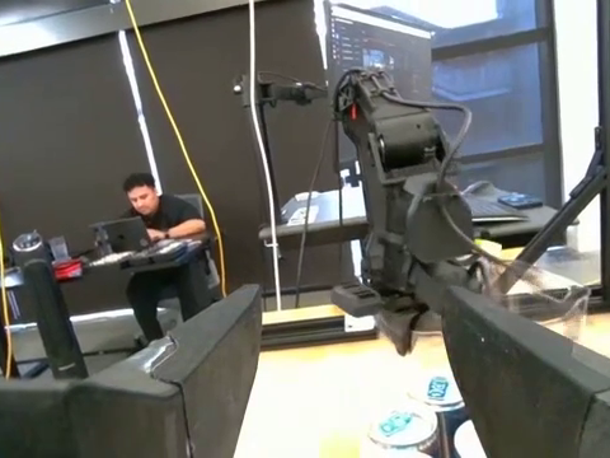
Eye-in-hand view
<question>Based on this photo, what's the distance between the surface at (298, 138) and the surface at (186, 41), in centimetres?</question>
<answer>107.0 cm.</answer>
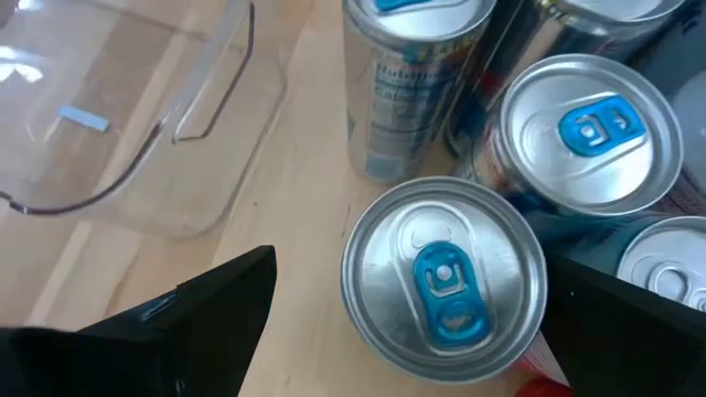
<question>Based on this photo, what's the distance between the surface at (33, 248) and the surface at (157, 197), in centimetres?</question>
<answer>8.2 cm.</answer>
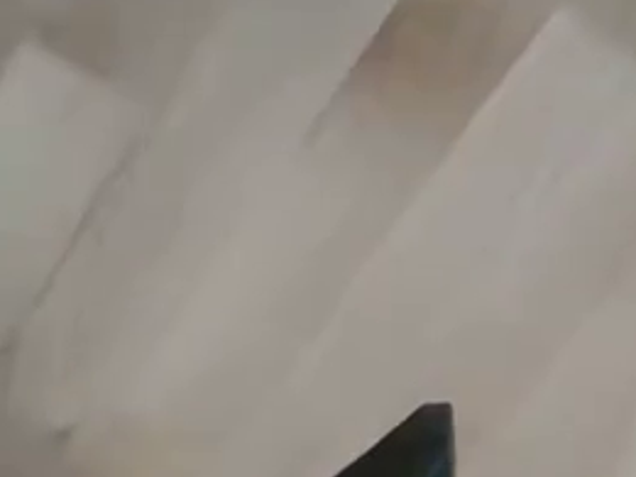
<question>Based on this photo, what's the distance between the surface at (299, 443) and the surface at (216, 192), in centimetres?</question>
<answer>11.4 cm.</answer>
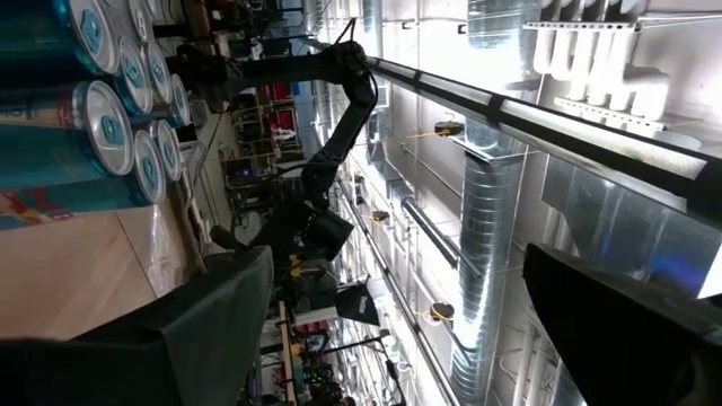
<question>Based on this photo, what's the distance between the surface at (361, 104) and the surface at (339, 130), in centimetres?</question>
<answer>7.0 cm.</answer>
